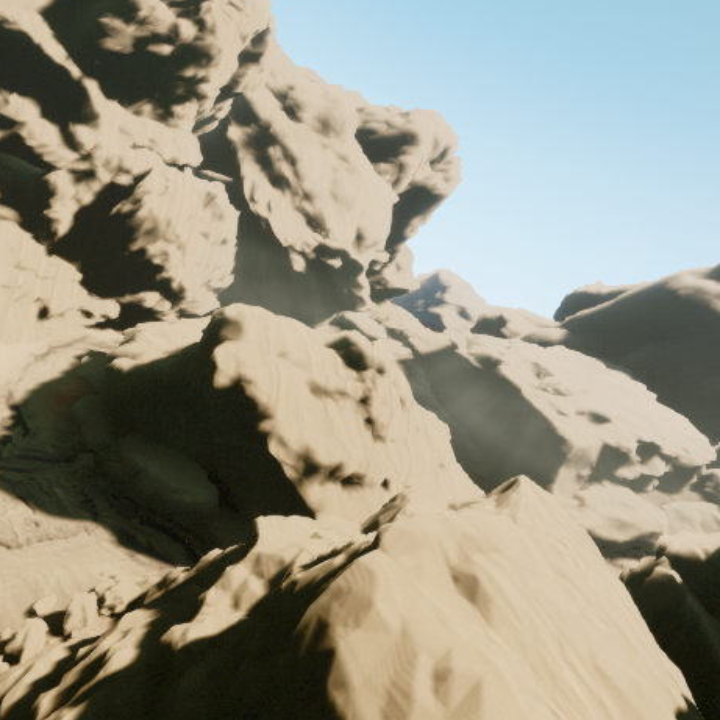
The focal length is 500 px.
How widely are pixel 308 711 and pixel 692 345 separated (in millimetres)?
85399

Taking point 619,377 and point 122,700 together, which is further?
point 619,377

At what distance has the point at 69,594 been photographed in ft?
60.4

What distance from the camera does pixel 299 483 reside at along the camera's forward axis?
25.2 m

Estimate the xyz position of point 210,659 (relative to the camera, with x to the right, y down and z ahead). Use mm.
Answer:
(-3486, 6825, 11783)

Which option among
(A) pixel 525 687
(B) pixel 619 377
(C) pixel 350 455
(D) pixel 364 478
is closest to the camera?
(A) pixel 525 687

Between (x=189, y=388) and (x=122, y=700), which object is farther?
(x=189, y=388)

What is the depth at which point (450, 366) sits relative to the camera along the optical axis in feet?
217

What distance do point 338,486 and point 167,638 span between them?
14.2 m

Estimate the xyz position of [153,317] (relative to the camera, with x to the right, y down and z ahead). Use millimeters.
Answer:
(-22162, -4597, 51645)

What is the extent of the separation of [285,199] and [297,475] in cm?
4894

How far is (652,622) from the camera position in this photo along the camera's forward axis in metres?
21.7

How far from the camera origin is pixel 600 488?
51.0 metres

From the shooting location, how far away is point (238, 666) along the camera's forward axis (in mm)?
10716

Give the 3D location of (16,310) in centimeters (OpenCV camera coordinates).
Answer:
(-2704, -395, 3698)

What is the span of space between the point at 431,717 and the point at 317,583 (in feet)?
11.9

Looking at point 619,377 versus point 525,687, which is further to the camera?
point 619,377

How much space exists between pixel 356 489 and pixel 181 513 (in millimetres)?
9197

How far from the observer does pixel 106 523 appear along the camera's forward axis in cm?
2369

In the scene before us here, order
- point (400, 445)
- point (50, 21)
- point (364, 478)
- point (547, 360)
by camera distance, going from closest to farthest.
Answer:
point (364, 478), point (400, 445), point (50, 21), point (547, 360)

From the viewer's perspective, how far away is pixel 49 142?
129 feet

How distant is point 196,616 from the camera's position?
544 inches

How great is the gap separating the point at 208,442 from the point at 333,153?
56.2 meters
